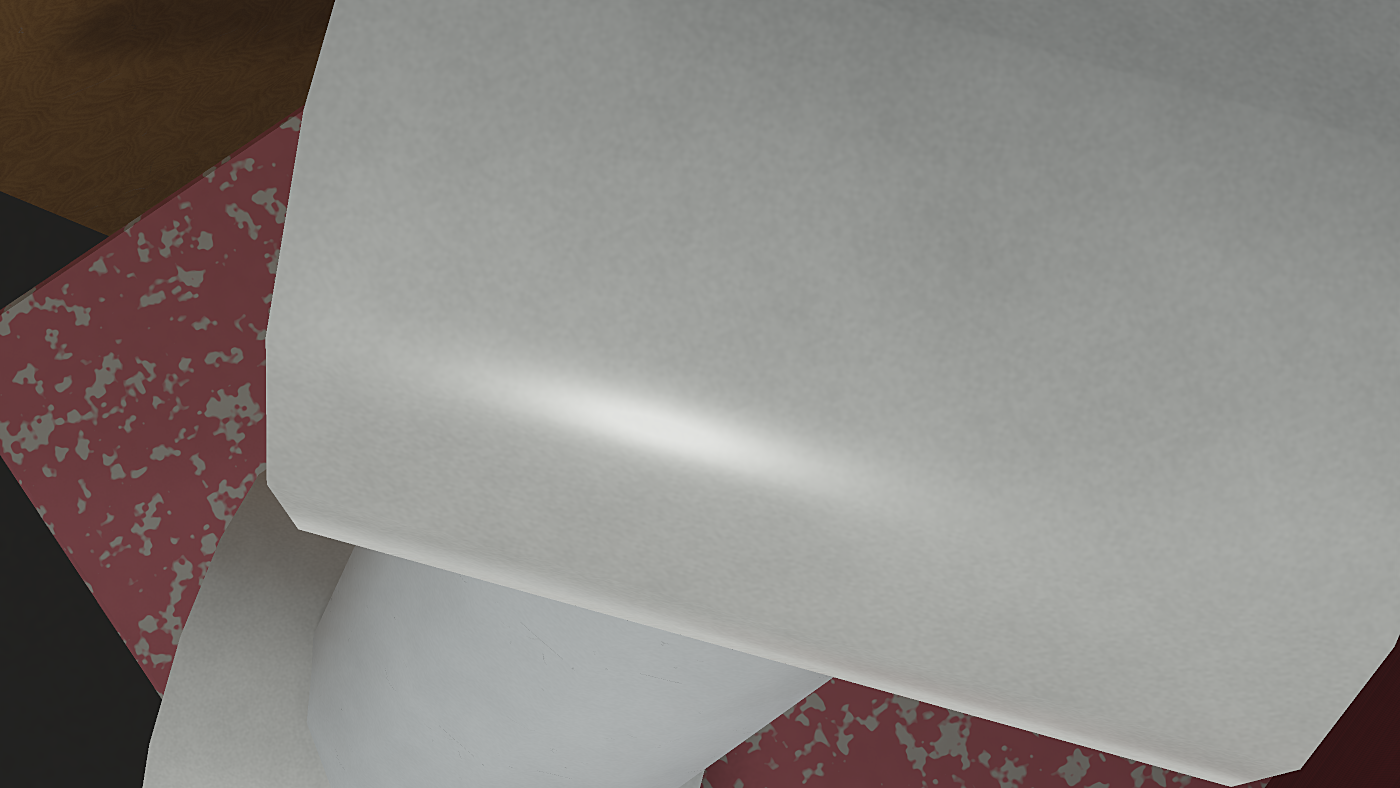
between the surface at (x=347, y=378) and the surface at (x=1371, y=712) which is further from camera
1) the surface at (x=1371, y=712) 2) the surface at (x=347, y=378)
1

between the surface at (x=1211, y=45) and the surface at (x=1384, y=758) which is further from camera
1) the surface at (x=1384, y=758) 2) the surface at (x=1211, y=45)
1

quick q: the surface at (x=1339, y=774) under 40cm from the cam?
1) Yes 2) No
2

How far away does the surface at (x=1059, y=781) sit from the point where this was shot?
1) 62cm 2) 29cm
1

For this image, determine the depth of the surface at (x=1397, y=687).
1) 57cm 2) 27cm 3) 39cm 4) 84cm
1

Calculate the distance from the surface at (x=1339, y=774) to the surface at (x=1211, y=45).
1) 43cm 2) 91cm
1

